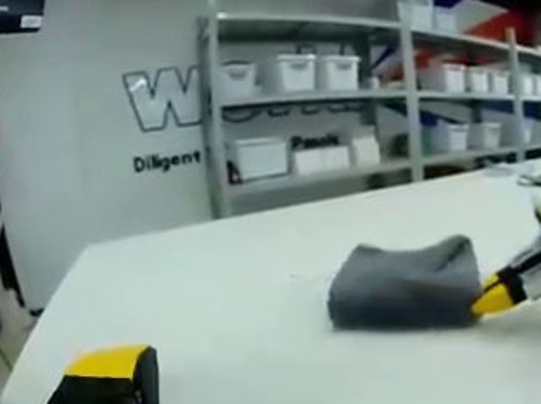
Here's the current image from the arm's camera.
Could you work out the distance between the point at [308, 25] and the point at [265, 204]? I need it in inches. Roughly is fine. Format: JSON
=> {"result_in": 56}
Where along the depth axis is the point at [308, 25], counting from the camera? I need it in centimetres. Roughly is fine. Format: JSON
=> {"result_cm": 247}
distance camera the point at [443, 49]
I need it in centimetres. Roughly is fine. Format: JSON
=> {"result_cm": 325}
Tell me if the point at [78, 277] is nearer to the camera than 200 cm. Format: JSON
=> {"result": true}
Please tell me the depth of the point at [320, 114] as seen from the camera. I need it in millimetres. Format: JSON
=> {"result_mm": 3101}
